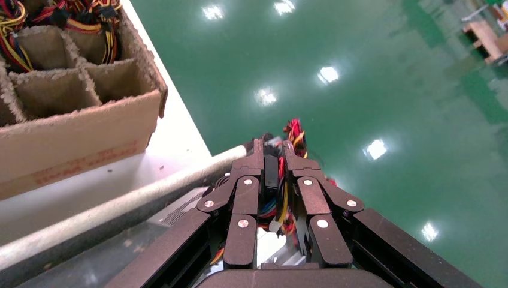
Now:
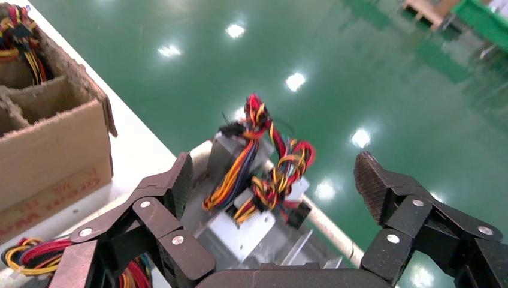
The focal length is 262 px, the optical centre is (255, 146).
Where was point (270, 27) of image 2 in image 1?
[320, 16]
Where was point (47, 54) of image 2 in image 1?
[123, 34]
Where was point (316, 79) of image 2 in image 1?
[350, 83]
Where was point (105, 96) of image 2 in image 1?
[165, 88]
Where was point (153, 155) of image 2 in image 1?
[185, 134]
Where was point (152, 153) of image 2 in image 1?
[185, 132]
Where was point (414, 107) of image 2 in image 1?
[438, 136]
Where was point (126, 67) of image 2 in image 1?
[170, 25]
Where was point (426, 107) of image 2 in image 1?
[450, 139]
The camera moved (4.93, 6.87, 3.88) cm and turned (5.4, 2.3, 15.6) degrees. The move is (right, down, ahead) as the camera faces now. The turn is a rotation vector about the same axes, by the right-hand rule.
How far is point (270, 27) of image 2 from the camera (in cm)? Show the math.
In image 1: (320, 16)
Lens distortion: small
Without the rotation = (320, 16) rotated by (-5.4, -2.3, -15.6) degrees = (274, 35)
Parallax in y = 35 - 27 = 8 px, too small to triangulate
Estimated depth ≈ 254.6 cm
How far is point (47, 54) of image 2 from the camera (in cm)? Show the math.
In image 1: (123, 34)
Lens distortion: small
Without the rotation = (123, 34) rotated by (-5.4, -2.3, -15.6) degrees = (92, 100)
Parallax in y = 100 - 54 = 46 px
Pixels from centre = 100 - 146 = -46 px
Depth = (focal length · move down - pixels from centre · move ahead) / parallax = (262 · 6.87 - (-46) · 3.88) / 46 = (1799.94 - (-178.48)) / 46 = 1978.42 / 46 = 43.0 cm
